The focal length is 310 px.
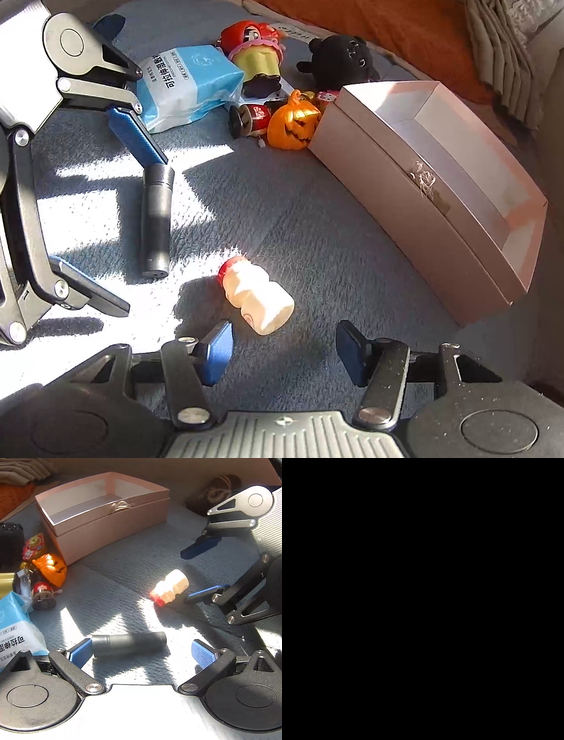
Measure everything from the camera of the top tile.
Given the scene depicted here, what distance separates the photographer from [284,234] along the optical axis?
210 millimetres

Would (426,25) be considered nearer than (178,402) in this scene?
No

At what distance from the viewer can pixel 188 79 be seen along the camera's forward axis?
21.6 centimetres

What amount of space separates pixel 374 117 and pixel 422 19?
55.0cm

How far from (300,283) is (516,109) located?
0.590 m

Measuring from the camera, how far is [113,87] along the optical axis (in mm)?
143

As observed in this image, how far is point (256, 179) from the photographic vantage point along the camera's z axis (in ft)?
0.763

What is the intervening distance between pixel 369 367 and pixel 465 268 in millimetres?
133

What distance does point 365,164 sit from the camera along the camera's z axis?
0.221m

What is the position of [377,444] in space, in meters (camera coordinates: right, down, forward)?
(0.018, 0.040, 0.045)

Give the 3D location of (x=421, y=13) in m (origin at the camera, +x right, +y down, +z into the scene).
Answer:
(0.308, -0.494, 0.513)

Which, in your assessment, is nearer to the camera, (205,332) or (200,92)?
(205,332)

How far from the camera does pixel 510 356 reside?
19.9 centimetres

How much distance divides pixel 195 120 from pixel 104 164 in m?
0.089

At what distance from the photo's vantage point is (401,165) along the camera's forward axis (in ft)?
0.641

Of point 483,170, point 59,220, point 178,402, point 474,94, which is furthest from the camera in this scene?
point 474,94

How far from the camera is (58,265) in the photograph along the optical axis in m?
0.097

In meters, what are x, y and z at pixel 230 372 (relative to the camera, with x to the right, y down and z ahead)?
(-0.028, 0.077, 0.150)

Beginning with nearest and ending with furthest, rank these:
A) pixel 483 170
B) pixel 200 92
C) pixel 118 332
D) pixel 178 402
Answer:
1. pixel 178 402
2. pixel 118 332
3. pixel 200 92
4. pixel 483 170

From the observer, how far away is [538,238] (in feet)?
0.659

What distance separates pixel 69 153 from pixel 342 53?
10.79 inches

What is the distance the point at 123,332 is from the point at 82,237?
0.070 meters

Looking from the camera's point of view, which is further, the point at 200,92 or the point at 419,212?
the point at 200,92
